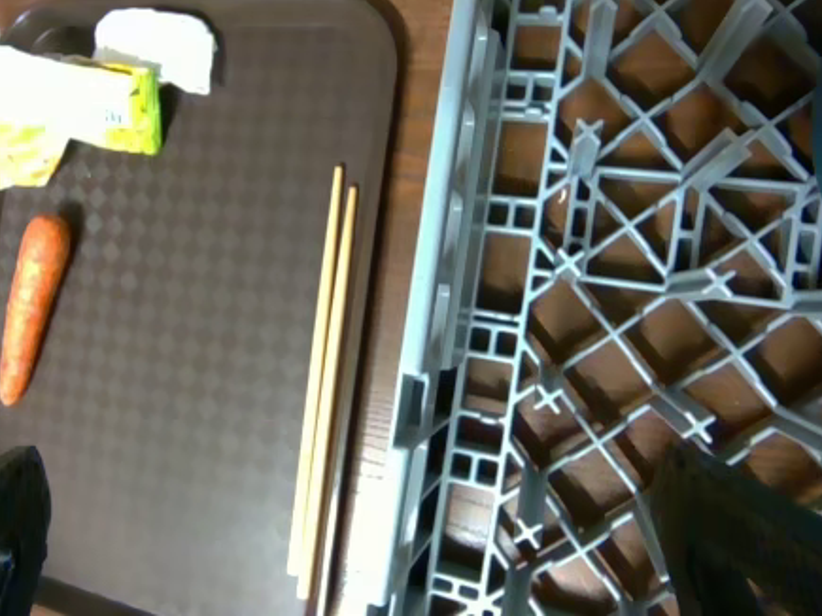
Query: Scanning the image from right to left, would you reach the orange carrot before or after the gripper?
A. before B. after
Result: B
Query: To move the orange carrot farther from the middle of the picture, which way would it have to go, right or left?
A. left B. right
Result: A
